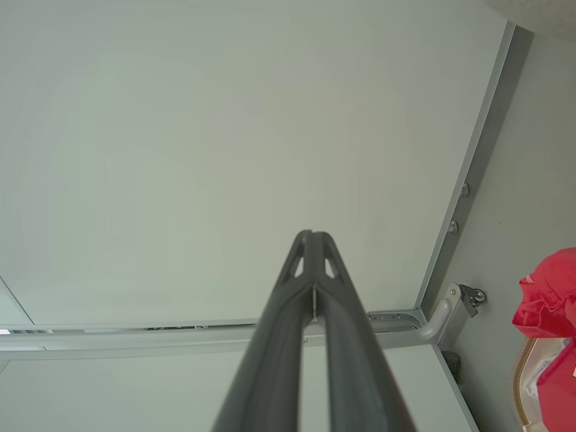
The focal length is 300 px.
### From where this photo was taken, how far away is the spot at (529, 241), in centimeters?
Roughly 55.8 centimeters.

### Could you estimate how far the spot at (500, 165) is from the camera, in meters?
Roughly 0.637 meters.

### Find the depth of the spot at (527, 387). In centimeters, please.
Roughly 40.7 centimeters.

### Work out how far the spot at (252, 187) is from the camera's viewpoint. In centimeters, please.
Roughly 67.8 centimeters.

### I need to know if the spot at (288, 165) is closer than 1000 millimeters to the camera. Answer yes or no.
Yes.

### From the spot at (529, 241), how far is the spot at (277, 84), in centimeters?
Roughly 58.8 centimeters.

